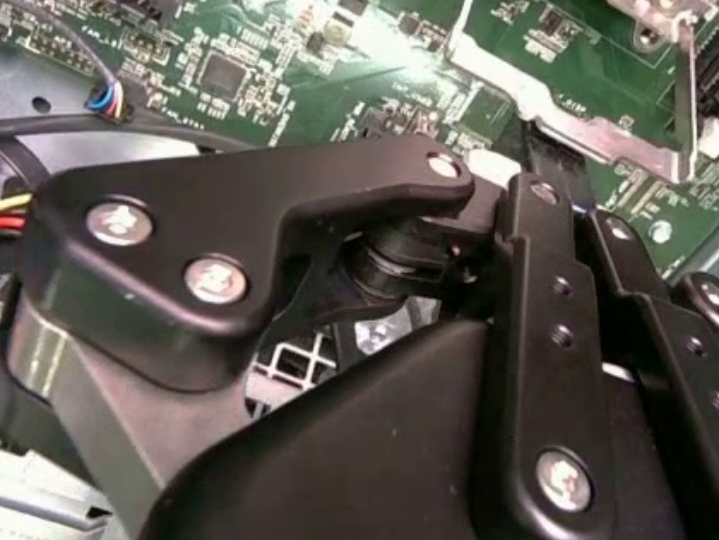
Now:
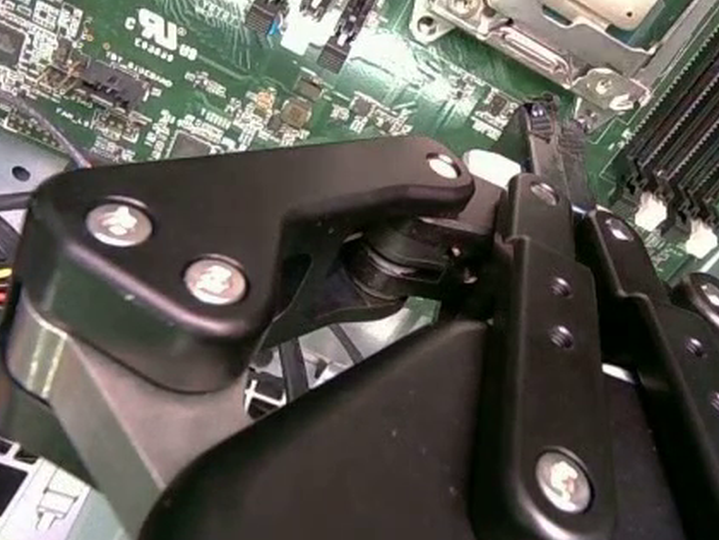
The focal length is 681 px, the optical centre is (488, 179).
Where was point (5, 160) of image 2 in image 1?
[25, 89]
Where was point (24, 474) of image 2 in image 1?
hidden
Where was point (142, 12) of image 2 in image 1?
out of view
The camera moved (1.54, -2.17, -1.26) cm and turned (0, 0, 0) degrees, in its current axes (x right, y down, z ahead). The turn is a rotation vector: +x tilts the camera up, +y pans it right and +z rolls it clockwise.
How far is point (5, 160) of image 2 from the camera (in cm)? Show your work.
In image 1: (25, 89)
Lens distortion: too large to triangulate
Depth ≈ 22.5 cm
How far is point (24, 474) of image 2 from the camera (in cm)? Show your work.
In image 1: hidden, so can't triangulate
Depth ≈ 19.5 cm
